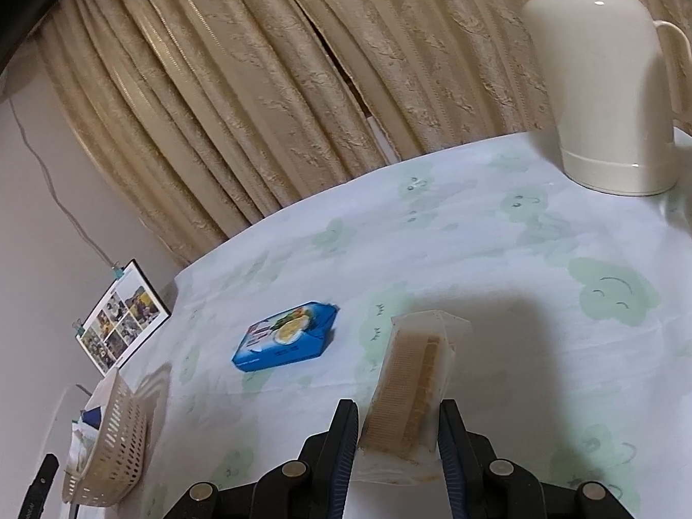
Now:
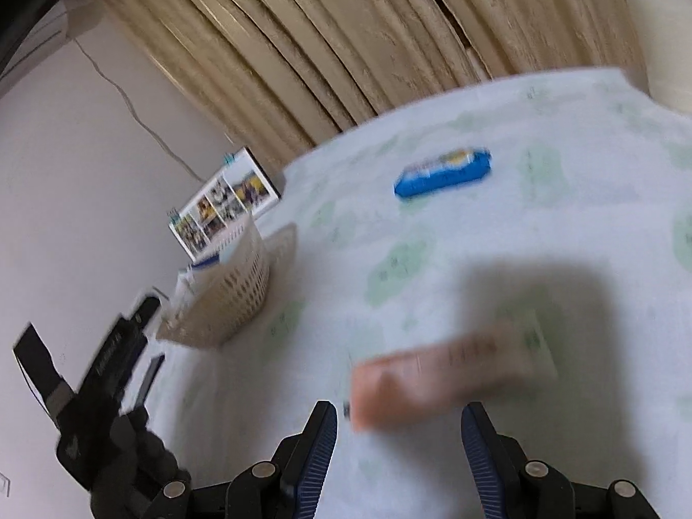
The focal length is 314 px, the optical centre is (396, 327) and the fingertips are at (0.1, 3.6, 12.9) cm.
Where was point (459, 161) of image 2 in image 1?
[288, 333]
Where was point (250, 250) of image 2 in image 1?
[122, 406]
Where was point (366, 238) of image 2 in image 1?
[210, 421]
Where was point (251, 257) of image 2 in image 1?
[123, 414]
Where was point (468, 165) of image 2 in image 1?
[299, 338]
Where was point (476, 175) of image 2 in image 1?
[311, 351]
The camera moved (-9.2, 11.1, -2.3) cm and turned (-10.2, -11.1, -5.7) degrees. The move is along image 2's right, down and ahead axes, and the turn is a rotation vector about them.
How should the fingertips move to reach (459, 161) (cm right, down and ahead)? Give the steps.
Same point in image 1: (288, 333)
Lens distortion: too large to triangulate
Depth by eye ~ 25.5 cm
Right of the camera ~ 5.8 cm
Down from the camera ~ -15.2 cm
Offset = (right, down, depth) - fingertips = (5.8, -15.2, 25.5) - (0.1, 3.6, 12.9) = (5.7, -18.8, 12.6) cm
Would the fingertips close on that exact spot? no
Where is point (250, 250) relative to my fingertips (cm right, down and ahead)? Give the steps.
Same point in image 1: (122, 406)
Lens distortion: too large to triangulate
Depth by eye ~ 29.9 cm
Right of the camera ~ -15.4 cm
Down from the camera ~ -8.2 cm
Offset = (right, down, depth) - fingertips = (-15.4, -8.2, 29.9) - (0.1, 3.6, 12.9) = (-15.5, -11.8, 17.0) cm
Would the fingertips close on that exact spot? no
